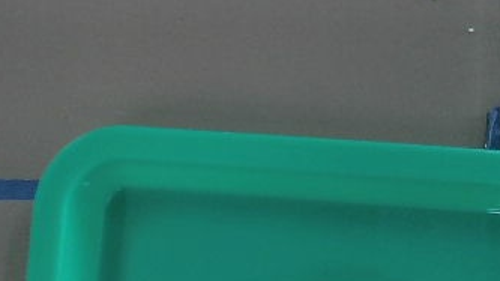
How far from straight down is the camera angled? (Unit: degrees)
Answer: 8°
